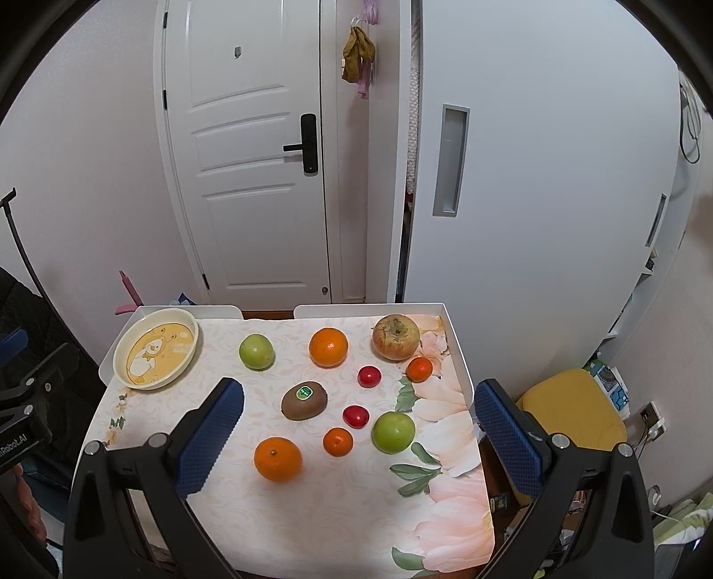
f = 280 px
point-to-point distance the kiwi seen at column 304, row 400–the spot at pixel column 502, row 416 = 11.4 in
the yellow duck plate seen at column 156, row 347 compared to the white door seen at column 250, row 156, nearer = the yellow duck plate
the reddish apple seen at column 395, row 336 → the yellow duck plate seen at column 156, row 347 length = 17.6 in
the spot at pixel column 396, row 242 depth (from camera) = 19.1 in
